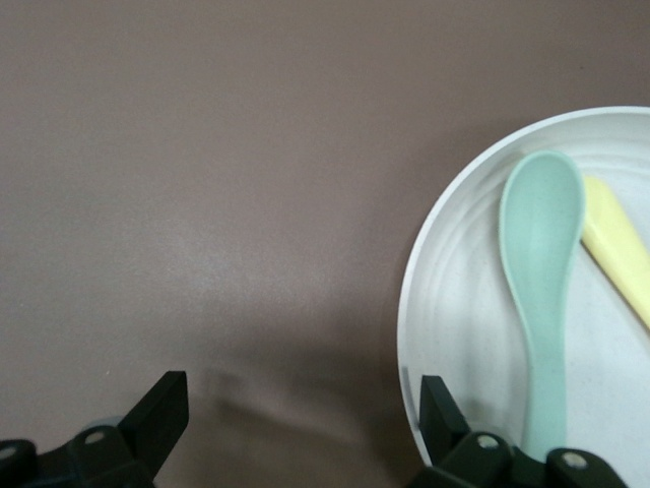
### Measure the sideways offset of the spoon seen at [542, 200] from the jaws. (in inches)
Approximately 4.3 inches right.

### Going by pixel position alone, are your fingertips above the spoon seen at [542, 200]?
No.

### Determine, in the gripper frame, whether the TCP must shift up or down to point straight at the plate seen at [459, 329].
It's up in the gripper's frame.

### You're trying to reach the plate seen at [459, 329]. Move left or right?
right

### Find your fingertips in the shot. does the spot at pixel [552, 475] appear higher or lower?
The spot at pixel [552, 475] is lower in the shot.

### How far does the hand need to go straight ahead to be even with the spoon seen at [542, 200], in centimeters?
Estimated 2.3 centimeters.

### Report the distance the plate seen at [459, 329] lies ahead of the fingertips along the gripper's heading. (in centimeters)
Approx. 1.9 centimeters.

